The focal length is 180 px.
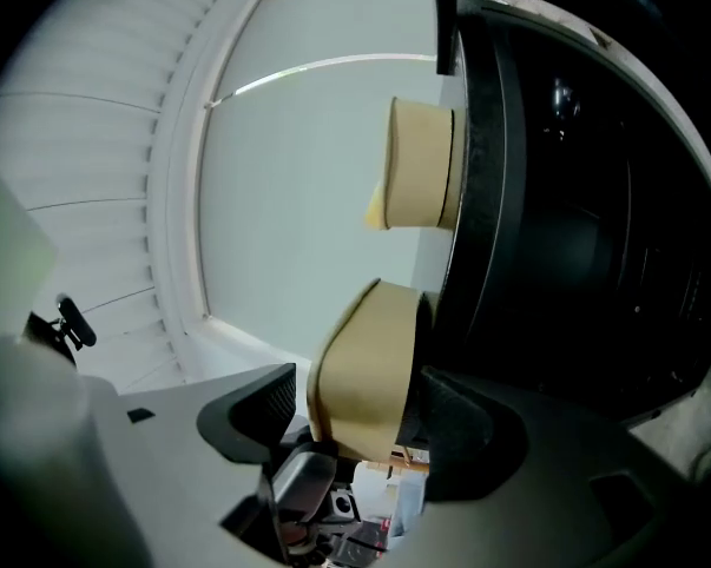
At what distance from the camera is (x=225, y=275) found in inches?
42.58

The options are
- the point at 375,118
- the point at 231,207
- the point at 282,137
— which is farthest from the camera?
the point at 231,207

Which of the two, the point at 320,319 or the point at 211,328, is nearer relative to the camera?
the point at 320,319

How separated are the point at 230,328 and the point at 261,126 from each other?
1389mm

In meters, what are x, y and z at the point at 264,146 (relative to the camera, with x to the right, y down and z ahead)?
(-0.495, -0.749, 0.767)

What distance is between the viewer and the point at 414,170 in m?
0.103

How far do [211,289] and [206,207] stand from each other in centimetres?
61.7

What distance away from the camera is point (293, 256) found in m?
0.882

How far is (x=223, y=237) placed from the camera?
1003 mm

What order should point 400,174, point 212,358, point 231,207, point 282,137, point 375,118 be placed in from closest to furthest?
point 400,174
point 375,118
point 282,137
point 231,207
point 212,358

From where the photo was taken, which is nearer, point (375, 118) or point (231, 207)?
point (375, 118)

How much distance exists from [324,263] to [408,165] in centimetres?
76.3

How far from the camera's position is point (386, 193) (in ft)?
0.385

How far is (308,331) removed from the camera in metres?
0.985

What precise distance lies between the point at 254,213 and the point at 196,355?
4.682ft

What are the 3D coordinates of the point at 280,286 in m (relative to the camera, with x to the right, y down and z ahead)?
(-0.424, 0.017, 0.958)

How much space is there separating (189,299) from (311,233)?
123.5 cm

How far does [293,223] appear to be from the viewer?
0.836 metres

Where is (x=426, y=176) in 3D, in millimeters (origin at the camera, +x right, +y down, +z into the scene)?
(47, -72, 103)

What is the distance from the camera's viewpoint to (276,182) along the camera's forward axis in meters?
0.803

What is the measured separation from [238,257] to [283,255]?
1.215 feet

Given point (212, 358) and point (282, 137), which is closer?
point (282, 137)

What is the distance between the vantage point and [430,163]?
0.324 feet
